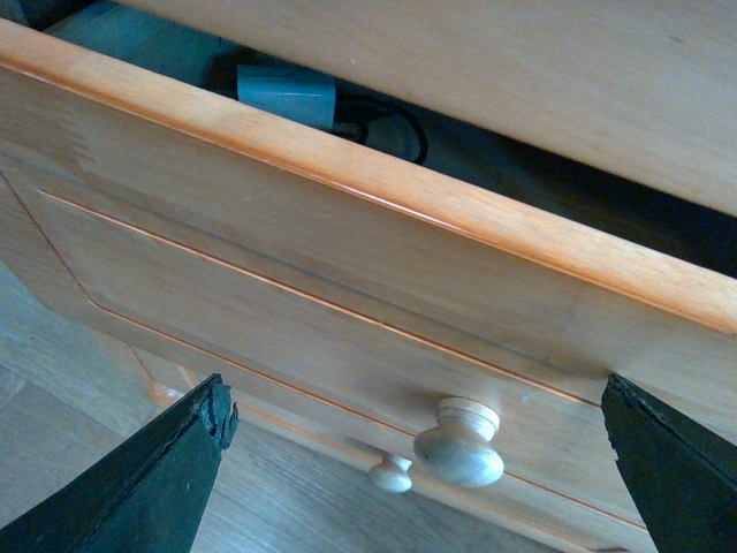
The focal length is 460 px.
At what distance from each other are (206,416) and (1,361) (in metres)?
0.501

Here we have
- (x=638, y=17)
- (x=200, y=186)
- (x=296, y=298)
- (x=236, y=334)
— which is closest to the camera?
(x=638, y=17)

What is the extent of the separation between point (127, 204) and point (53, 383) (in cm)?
44.3

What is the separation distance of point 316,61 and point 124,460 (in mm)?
80

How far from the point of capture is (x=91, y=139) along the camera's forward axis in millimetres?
92

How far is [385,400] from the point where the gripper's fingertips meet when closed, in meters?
0.046

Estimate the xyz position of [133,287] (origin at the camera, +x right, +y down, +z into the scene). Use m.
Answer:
(-0.078, 0.002, 0.150)

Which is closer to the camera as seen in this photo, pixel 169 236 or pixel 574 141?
pixel 574 141

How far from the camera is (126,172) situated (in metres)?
0.097

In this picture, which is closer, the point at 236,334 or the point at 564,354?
the point at 564,354

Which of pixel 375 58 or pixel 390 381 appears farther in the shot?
pixel 390 381

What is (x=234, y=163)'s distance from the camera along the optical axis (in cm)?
8.4

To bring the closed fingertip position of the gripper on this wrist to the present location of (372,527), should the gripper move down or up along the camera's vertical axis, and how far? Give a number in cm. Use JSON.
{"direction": "down", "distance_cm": 19.9}

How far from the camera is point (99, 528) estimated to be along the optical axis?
6.1 centimetres

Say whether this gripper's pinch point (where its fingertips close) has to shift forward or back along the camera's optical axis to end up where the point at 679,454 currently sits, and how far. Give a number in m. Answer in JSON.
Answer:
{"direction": "back", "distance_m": 0.025}

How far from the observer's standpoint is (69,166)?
0.105 m

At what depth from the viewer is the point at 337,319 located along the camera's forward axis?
112 mm

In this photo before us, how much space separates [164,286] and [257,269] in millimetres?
47

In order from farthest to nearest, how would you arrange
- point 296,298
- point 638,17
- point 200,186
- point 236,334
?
point 236,334 > point 296,298 > point 200,186 > point 638,17

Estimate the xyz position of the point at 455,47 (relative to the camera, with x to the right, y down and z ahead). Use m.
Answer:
(0.015, -0.041, 0.079)

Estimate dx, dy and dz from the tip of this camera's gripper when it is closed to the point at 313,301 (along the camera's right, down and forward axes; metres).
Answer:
(-0.021, -0.018, 0.009)

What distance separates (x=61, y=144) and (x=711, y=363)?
13.8cm

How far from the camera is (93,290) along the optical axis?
0.167 meters

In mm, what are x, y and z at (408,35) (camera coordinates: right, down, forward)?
(7, -44, 81)

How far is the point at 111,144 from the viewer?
0.091 metres

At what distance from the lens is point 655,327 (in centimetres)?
8.1

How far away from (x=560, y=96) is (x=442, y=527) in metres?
0.427
